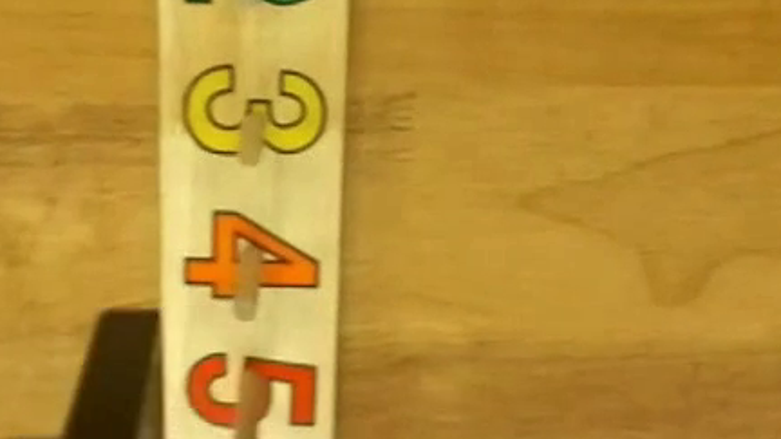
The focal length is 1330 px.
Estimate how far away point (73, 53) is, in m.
0.396
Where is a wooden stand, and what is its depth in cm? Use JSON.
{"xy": [288, 37], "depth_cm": 39.2}
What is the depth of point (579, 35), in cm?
39.2
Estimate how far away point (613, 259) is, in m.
0.415
